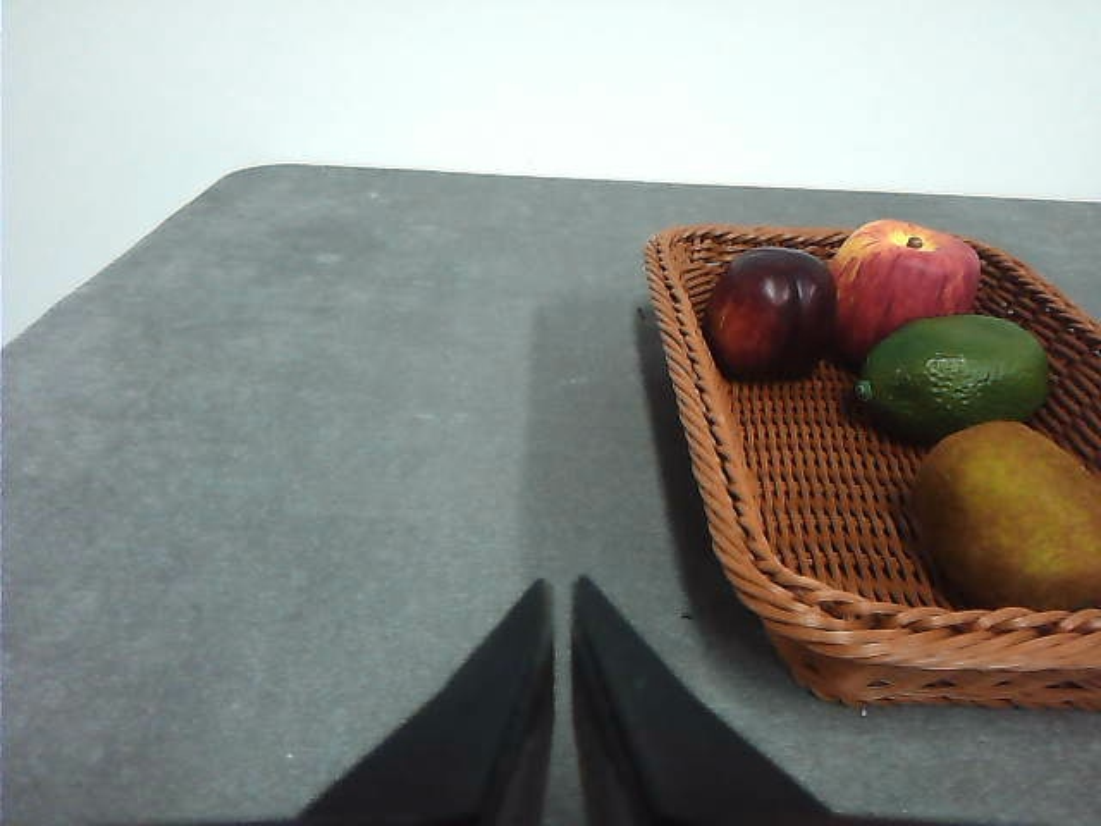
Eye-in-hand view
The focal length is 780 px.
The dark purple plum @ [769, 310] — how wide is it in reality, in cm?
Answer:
6.1 cm
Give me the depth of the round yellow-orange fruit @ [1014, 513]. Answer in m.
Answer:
0.248 m
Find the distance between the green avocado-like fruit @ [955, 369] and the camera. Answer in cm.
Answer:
32.5 cm
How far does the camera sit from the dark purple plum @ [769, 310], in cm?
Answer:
36.4 cm
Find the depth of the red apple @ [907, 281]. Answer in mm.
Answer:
364 mm
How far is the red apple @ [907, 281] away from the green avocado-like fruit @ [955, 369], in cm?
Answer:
5.8 cm
